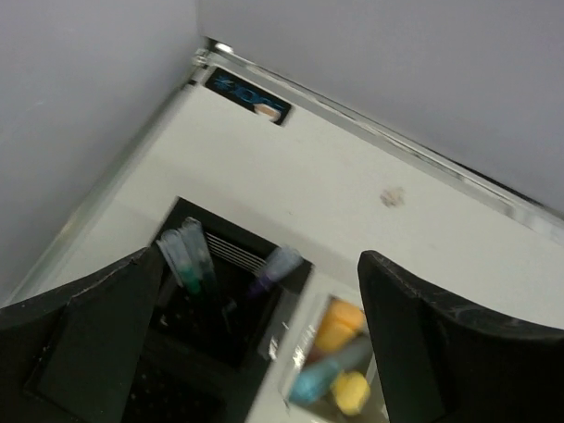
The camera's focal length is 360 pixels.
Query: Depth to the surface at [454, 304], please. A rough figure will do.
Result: 9 centimeters
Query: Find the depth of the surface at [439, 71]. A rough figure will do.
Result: 37 centimeters
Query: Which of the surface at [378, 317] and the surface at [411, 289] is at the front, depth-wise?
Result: the surface at [411, 289]
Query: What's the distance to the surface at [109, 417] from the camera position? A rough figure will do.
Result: 10 centimeters
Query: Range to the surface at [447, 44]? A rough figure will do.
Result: 34 centimeters
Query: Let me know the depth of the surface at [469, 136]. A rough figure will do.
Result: 42 centimeters
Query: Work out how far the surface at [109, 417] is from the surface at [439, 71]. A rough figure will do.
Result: 39 centimeters
